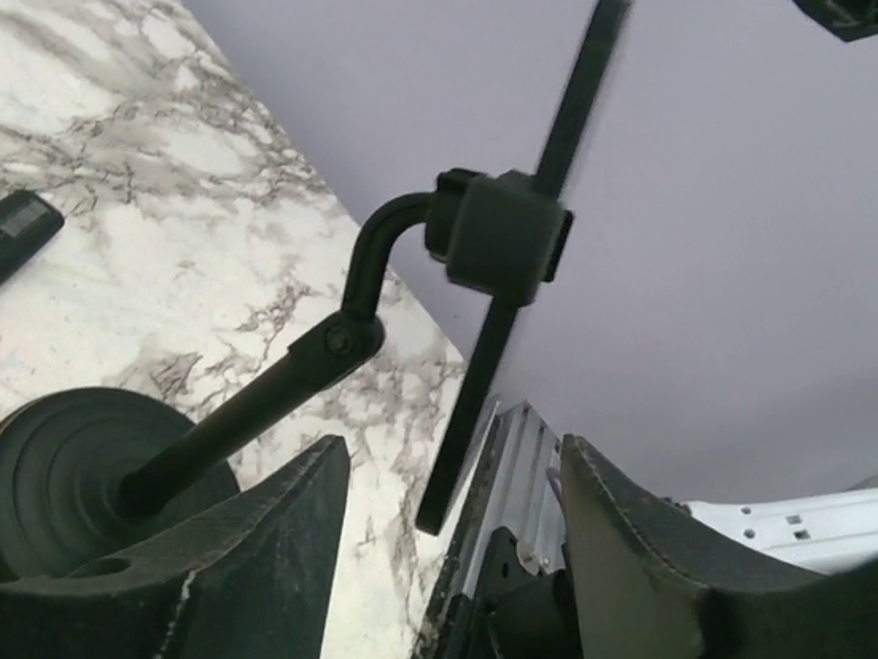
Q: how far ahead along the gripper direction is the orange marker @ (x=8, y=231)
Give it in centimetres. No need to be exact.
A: 14cm.
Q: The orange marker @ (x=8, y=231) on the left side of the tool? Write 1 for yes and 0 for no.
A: 1
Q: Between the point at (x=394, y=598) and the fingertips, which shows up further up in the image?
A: The fingertips.
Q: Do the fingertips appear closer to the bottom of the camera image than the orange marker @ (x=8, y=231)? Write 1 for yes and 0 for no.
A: 1.
